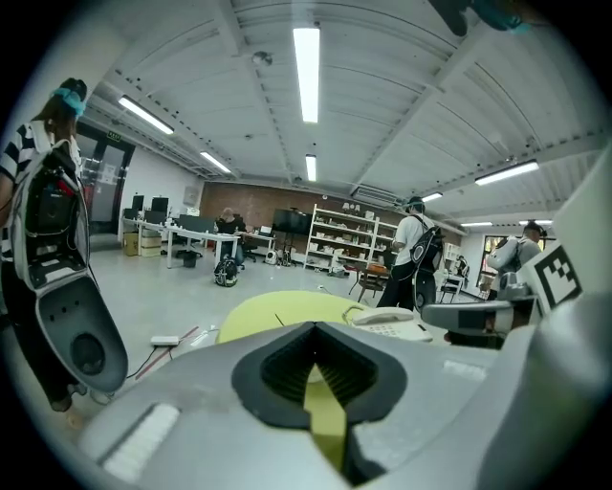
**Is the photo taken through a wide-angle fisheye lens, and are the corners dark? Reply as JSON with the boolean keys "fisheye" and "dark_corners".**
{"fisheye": true, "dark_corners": true}

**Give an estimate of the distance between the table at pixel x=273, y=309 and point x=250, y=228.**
around 14.0ft

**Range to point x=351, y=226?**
around 13.6ft

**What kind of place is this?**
An indoor office or lab workspace

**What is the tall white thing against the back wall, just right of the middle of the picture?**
It is a white shelving unit with items on its shelves.

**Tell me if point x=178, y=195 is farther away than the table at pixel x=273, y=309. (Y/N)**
Y

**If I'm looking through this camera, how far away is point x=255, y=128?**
around 7.0ft

